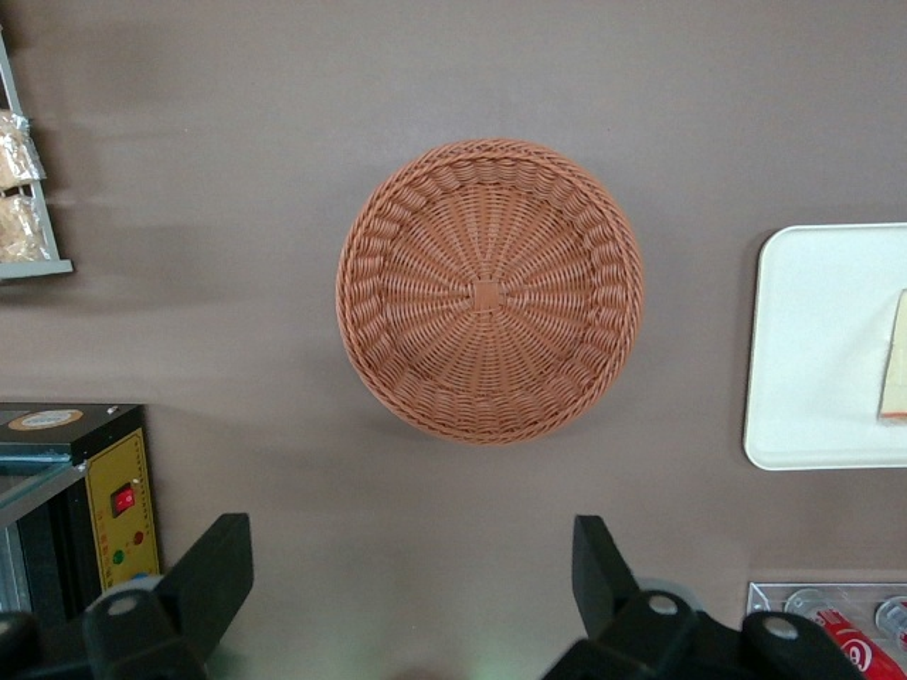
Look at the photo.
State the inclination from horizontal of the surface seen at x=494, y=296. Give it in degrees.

1

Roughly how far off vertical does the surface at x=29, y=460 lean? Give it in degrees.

71

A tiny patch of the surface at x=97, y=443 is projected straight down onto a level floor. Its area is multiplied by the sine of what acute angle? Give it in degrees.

1

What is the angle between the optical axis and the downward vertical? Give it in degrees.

11

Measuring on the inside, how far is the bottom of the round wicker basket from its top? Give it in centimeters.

4.6

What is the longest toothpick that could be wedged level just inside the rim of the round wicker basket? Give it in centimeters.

27.6

